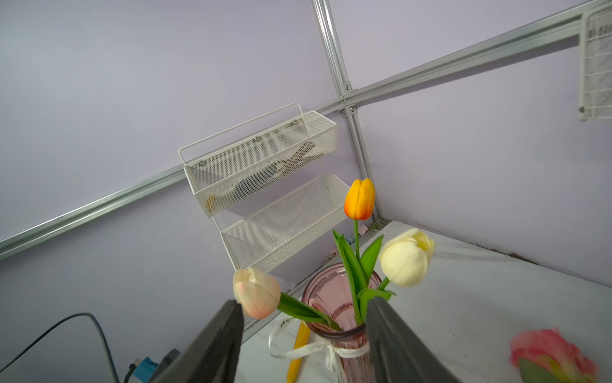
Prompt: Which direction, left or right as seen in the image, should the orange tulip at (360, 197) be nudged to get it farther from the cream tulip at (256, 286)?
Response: Right.

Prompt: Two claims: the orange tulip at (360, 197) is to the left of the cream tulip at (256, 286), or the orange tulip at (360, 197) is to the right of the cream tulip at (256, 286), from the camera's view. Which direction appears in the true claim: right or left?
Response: Right.

